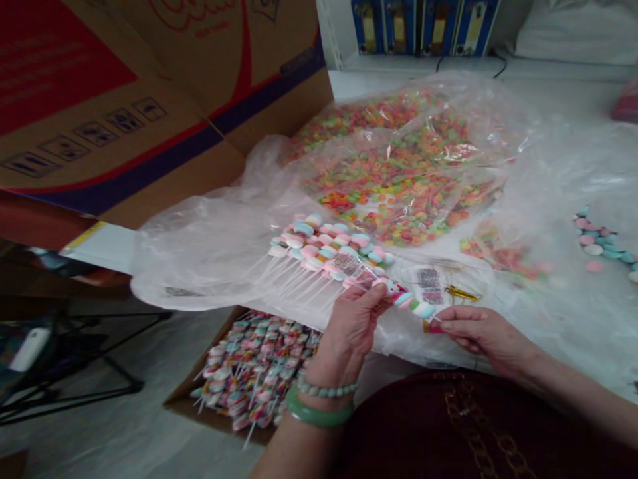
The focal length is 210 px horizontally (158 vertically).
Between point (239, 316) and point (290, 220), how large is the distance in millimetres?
411

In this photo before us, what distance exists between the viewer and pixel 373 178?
0.477m

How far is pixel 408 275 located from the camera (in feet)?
1.151

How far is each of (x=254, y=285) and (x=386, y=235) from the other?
0.260 meters

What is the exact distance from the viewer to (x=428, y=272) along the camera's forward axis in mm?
338

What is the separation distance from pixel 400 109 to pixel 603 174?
0.400 metres

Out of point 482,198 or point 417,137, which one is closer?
point 482,198

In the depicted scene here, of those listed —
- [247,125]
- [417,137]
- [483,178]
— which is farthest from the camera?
[247,125]

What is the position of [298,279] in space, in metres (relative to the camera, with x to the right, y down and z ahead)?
(-0.032, 0.094, 0.409)

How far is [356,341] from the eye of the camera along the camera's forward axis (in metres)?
0.246

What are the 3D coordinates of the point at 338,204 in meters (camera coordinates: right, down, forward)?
(0.043, -0.101, 0.475)

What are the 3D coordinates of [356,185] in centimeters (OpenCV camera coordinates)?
(8.3, -16.5, 48.5)

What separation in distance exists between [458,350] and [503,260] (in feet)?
0.649

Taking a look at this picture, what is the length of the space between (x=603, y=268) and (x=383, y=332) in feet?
1.283

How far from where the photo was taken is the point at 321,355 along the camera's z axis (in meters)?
0.248

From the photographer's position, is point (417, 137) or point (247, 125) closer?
point (417, 137)

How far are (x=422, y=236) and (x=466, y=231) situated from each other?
0.325ft

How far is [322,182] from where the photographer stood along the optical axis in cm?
49.5

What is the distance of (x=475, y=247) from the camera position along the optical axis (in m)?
0.310

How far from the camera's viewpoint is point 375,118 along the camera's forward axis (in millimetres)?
439

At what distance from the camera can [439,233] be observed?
369 millimetres

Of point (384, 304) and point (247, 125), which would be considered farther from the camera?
point (247, 125)

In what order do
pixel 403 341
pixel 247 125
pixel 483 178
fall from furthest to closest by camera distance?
pixel 247 125 → pixel 483 178 → pixel 403 341
